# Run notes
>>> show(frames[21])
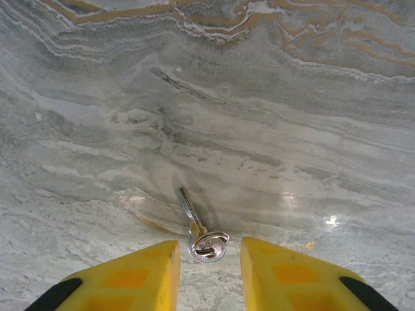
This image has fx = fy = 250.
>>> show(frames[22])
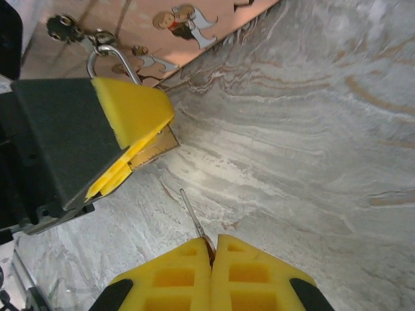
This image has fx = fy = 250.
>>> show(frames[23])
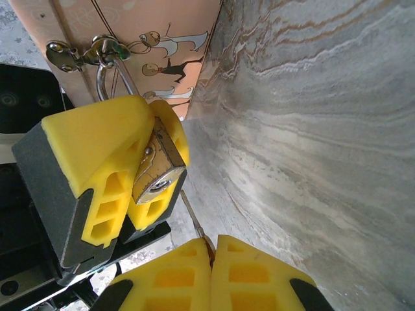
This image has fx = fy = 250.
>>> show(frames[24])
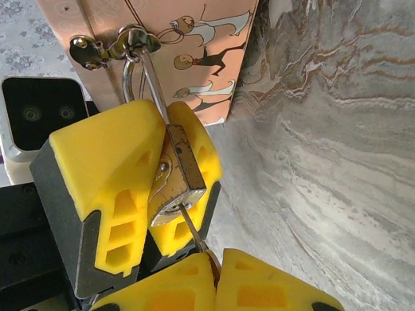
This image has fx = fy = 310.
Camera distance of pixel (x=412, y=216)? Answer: 8.3 centimetres.
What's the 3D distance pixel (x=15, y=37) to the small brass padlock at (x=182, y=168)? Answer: 70.3 centimetres.
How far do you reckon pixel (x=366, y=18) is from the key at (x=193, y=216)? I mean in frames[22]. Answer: 13.0 centimetres.
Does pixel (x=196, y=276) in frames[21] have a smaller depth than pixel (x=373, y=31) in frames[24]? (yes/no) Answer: No.
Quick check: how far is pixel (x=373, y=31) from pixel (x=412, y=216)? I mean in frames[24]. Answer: 5.2 centimetres.
